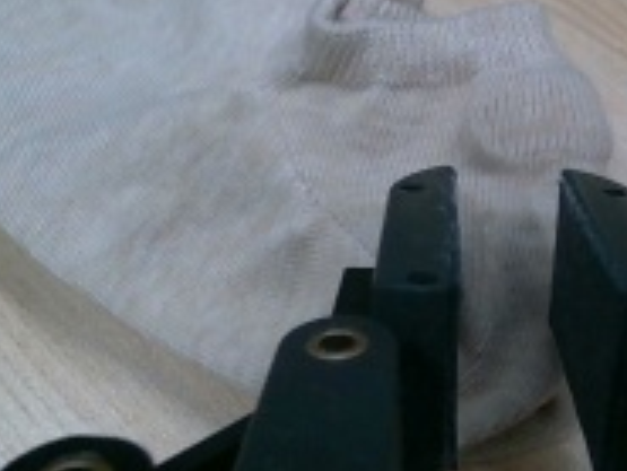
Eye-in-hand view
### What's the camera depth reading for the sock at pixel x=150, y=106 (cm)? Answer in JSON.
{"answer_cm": 14.5}

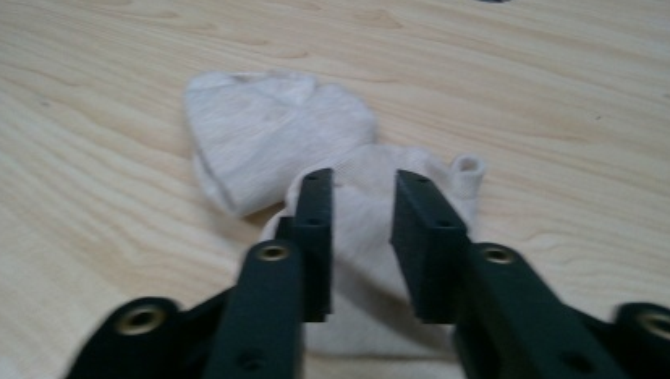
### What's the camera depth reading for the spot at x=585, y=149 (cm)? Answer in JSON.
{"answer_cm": 19.1}

